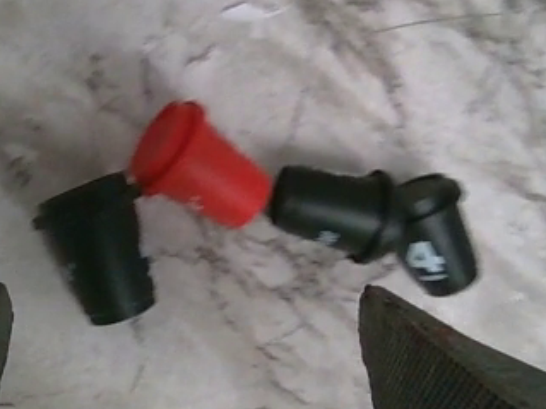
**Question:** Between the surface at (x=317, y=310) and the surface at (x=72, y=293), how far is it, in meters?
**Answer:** 0.096 meters

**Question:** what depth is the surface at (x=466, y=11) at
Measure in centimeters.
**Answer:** 32.9 centimeters

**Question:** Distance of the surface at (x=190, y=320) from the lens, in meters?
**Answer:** 0.238 meters

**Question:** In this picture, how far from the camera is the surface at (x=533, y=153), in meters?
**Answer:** 0.333 meters

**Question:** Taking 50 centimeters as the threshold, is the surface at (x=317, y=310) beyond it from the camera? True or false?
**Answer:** false

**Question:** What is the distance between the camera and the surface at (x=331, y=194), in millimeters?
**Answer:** 243 millimeters

